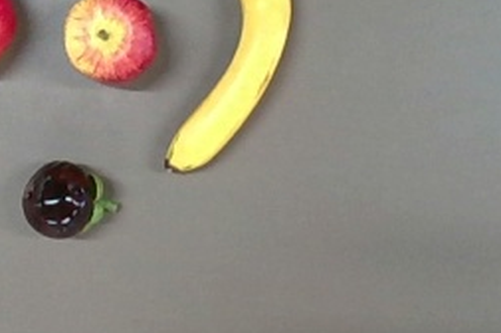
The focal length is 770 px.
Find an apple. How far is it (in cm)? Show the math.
Position in the image: (111, 32)
Endpoints: (64, 37), (157, 37)
Span in the image = 157 - 64 = 93 px
True span: about 6.9 cm
Distance = focal length * true span / span in the image = 770 * 6.9 / 93 = 57.1 cm
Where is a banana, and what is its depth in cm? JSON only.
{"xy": [206, 131], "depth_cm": 60.1}
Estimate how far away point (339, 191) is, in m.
0.64
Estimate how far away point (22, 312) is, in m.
0.67
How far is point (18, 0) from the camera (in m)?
0.62
